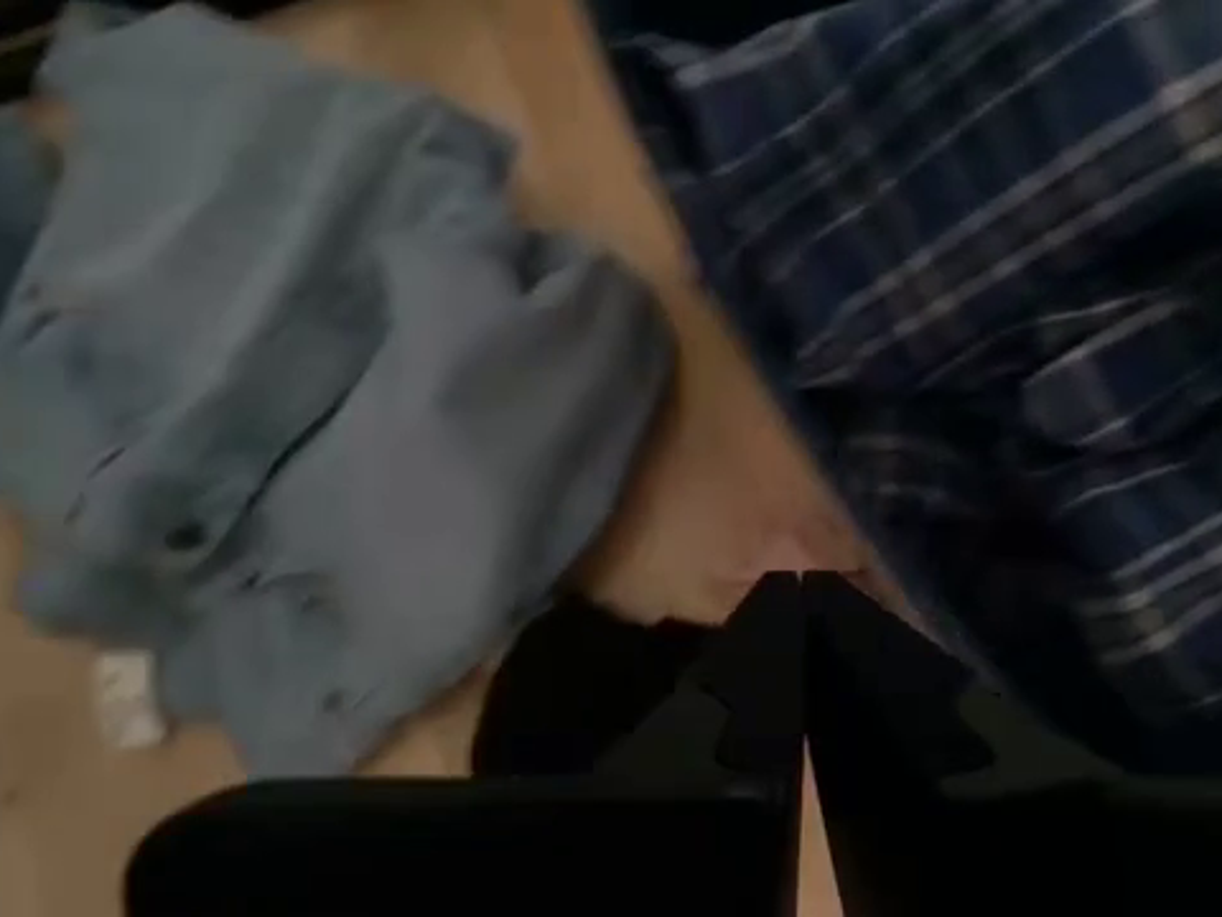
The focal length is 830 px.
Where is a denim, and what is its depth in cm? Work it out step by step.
Position in the image: (311, 378)
Opposite edges: (28, 550), (484, 125)
Apparent size = √((484 − 28)² + (550 − 125)²) = 623 px
Physical size ≈ 32.2 cm
Depth = focal length × physical size / apparent size = 830 × 32.2 / 623 = 42.9 cm
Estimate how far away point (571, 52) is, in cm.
57.4
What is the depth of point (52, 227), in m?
0.438
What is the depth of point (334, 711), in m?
0.414
